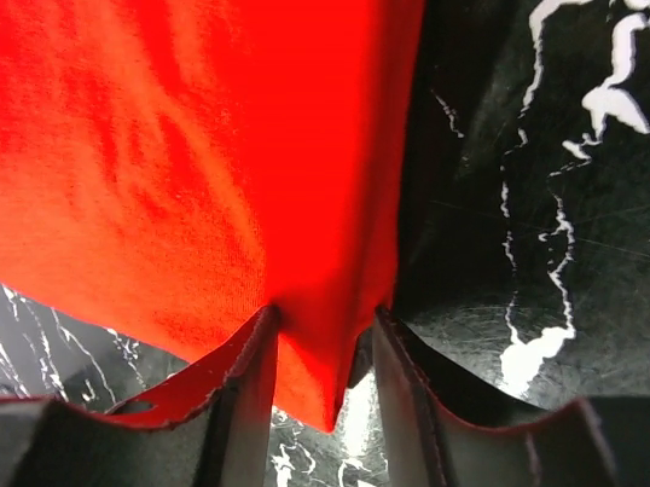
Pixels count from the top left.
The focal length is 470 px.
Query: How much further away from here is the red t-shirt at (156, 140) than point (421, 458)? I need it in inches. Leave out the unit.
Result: 3.0
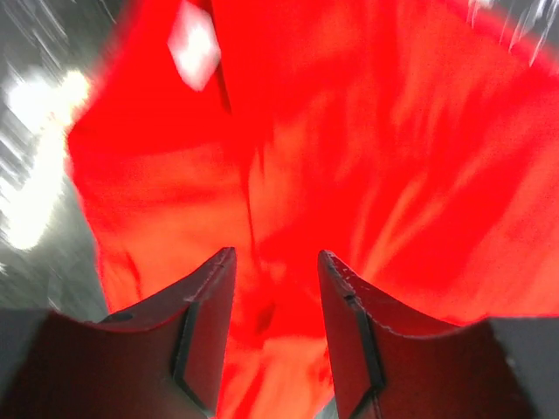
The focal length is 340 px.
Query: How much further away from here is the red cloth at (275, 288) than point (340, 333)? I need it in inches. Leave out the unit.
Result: 6.7
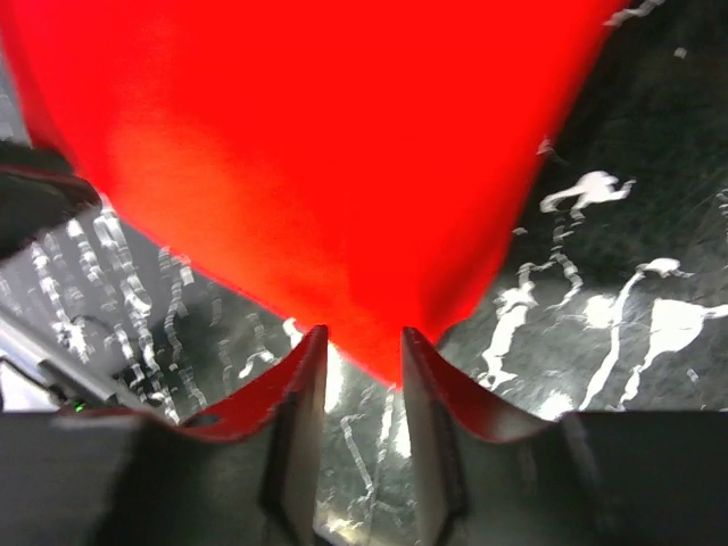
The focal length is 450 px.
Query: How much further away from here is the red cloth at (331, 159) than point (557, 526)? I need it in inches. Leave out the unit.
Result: 5.1
